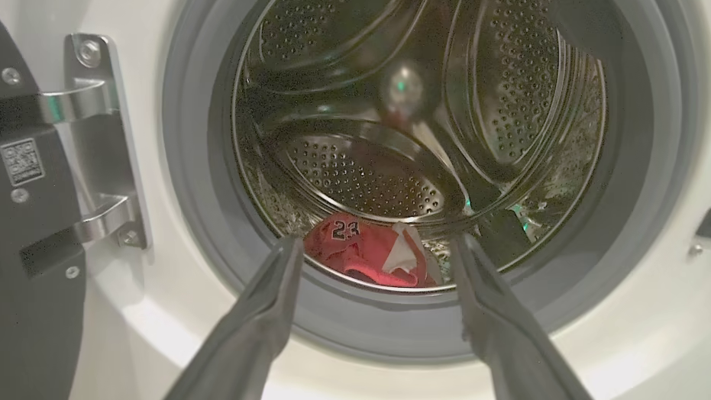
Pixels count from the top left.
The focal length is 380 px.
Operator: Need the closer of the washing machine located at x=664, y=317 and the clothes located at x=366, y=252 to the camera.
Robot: The washing machine
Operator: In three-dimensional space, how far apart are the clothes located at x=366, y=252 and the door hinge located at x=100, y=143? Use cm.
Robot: 28.7 centimetres
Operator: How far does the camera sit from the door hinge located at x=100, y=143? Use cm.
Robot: 23.4 centimetres
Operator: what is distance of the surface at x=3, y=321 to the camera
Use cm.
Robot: 19.4 centimetres
